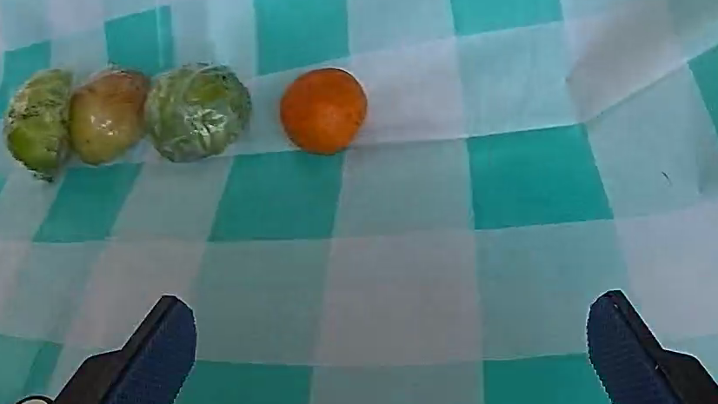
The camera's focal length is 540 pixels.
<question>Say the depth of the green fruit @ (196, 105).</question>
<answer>256 millimetres</answer>
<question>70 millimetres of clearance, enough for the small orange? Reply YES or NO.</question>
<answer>YES</answer>
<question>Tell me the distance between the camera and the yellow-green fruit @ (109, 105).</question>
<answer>273 millimetres</answer>
